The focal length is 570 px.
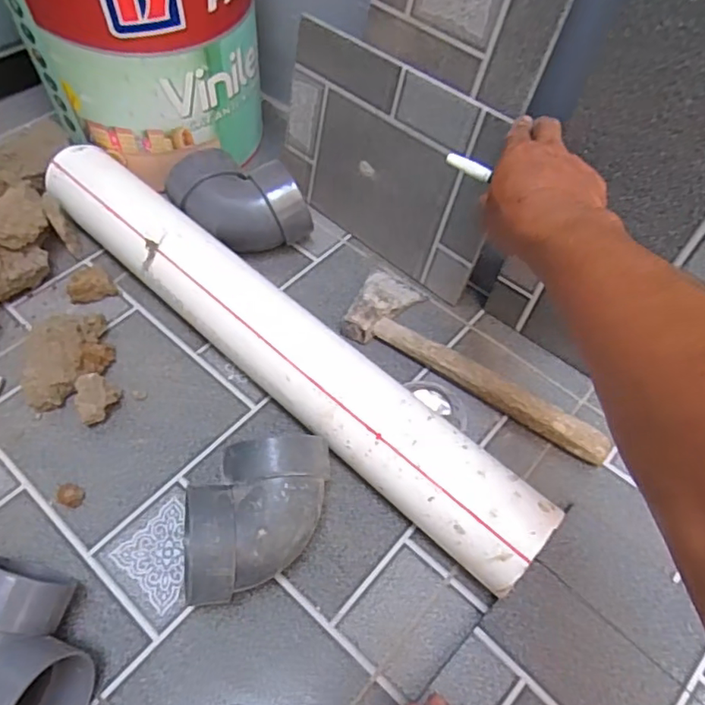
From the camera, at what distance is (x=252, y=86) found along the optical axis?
29.33 inches

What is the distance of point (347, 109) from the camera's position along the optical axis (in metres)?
0.658

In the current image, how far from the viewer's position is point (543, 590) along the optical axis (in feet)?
1.605

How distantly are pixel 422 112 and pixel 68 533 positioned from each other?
1.745 ft

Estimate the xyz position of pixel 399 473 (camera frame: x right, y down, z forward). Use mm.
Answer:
(40, 102, 478)

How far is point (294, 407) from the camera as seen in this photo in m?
0.529

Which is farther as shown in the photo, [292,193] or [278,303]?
[292,193]

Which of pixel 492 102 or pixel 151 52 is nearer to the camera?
pixel 492 102

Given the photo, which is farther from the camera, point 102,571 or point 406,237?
point 406,237

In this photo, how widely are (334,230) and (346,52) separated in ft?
0.678

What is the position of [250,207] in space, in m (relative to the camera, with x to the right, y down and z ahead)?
(-0.119, -0.169, 0.660)

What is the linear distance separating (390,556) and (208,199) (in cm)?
44.5

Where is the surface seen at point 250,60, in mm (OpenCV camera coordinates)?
(-130, -375, 729)

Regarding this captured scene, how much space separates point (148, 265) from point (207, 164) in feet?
0.499

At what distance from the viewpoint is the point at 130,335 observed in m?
0.634

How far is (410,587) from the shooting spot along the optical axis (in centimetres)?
49.5

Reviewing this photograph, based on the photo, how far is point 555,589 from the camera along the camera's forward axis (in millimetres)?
490

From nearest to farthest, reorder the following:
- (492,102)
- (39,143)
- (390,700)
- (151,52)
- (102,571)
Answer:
(390,700), (102,571), (492,102), (151,52), (39,143)

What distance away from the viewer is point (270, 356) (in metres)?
0.537

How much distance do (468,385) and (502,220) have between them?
8.50 inches

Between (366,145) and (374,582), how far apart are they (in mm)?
472

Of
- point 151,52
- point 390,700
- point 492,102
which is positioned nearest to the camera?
point 390,700

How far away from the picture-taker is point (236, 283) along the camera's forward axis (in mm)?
576
